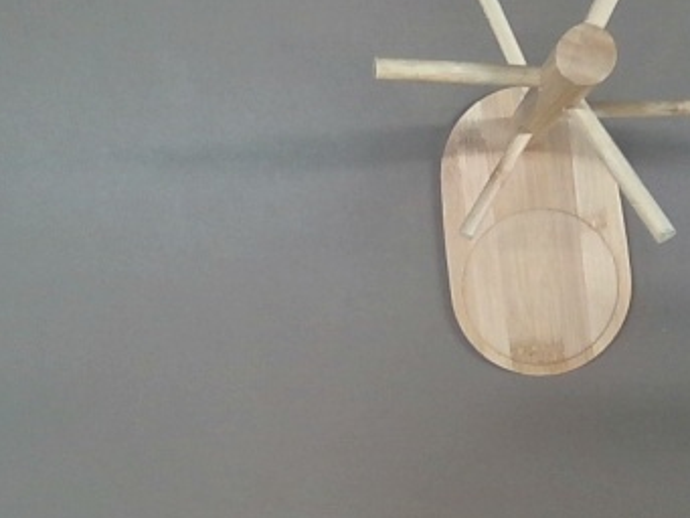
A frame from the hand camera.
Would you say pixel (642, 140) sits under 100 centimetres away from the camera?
yes
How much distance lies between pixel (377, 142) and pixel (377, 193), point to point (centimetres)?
The distance is about 3.8 centimetres.
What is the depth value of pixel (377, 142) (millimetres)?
It's about 607 millimetres away.
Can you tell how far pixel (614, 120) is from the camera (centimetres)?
Estimated at 58.4 centimetres.
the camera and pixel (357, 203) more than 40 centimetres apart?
yes
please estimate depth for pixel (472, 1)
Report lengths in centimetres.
Roughly 59.4 centimetres from the viewpoint.
